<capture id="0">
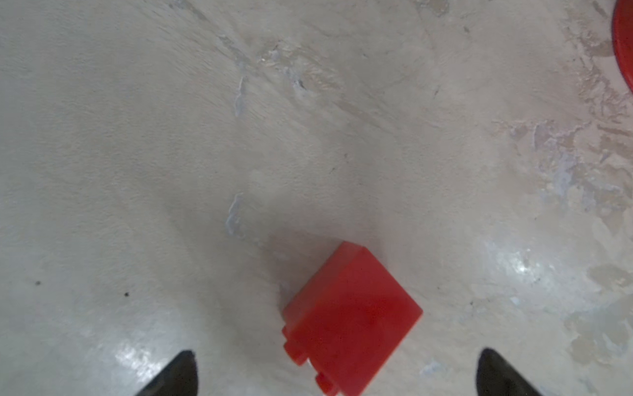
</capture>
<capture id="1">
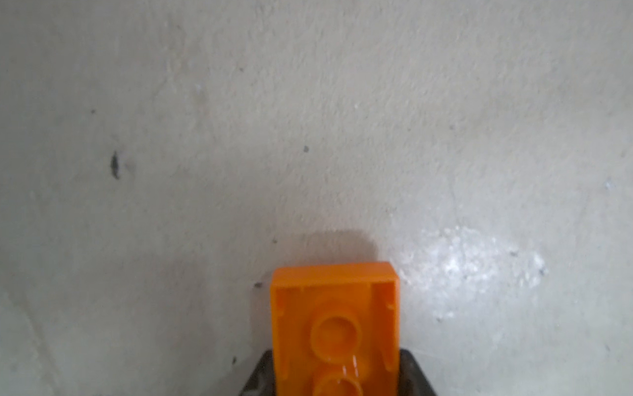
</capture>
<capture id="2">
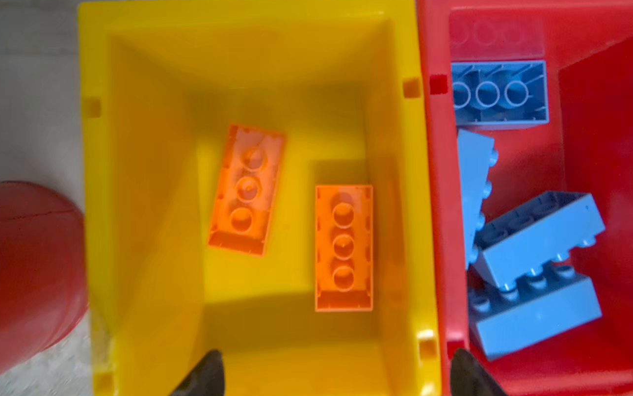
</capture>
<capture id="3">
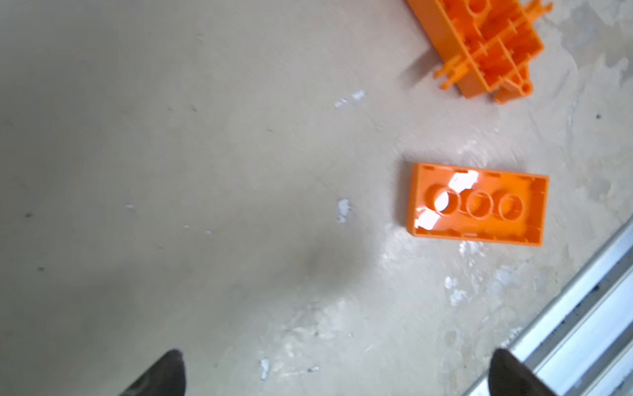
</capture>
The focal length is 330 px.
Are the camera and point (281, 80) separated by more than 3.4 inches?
Yes.

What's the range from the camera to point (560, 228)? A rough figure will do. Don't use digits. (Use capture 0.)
Seven inches.

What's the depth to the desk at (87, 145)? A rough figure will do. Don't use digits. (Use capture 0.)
Five inches.

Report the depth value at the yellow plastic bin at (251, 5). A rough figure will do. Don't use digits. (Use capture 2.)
Five inches.

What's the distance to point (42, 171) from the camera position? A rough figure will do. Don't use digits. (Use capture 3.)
Six inches.

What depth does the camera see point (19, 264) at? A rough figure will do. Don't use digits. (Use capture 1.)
Four inches.

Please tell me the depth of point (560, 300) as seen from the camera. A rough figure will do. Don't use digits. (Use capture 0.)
Six inches.

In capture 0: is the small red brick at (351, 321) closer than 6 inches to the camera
Yes.

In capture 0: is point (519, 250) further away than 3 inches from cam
Yes.

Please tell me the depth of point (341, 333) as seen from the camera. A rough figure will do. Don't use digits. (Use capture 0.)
Five inches.

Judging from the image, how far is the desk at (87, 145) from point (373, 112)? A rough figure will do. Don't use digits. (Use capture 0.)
Five inches.

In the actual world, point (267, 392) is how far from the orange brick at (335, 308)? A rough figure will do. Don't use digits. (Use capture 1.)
One inch.

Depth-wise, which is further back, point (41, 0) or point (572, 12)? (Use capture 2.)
Point (41, 0).

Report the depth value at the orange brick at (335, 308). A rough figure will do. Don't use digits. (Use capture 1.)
Three inches.

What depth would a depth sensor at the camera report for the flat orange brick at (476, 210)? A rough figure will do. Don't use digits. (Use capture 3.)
Six inches.

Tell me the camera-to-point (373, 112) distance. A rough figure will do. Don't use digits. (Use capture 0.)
Six inches.

